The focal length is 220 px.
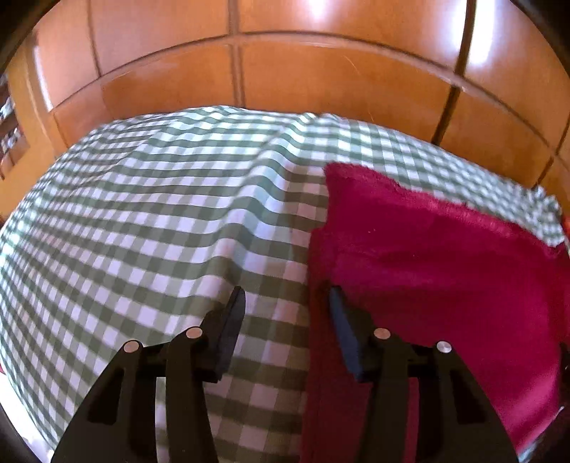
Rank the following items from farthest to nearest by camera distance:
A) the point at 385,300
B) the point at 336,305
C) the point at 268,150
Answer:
1. the point at 268,150
2. the point at 385,300
3. the point at 336,305

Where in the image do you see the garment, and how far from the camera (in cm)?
[445,256], 13.4 cm

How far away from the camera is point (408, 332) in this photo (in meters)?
0.113

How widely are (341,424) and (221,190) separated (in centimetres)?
21.2

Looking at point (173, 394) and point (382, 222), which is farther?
point (382, 222)

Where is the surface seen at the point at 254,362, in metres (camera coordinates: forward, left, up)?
(0.117, 0.018, -0.074)

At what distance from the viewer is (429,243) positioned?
13.8 cm

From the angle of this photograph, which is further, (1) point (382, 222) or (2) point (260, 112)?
(2) point (260, 112)

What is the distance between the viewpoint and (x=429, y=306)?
12.0 centimetres

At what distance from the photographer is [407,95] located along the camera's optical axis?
0.283 meters

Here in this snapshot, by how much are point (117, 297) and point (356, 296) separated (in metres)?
0.183

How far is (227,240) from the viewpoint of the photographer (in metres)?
0.152

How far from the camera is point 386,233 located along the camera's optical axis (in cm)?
14.2

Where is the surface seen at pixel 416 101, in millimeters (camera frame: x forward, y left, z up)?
(286, -236, 246)

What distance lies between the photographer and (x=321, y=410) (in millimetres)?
91

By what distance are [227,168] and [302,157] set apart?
0.275 feet

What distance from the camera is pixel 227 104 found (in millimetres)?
372

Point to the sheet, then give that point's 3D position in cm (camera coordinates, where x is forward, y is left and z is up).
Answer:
(143,214), at (19.1, 14.5, 2.5)

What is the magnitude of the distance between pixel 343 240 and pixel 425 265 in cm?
6.5
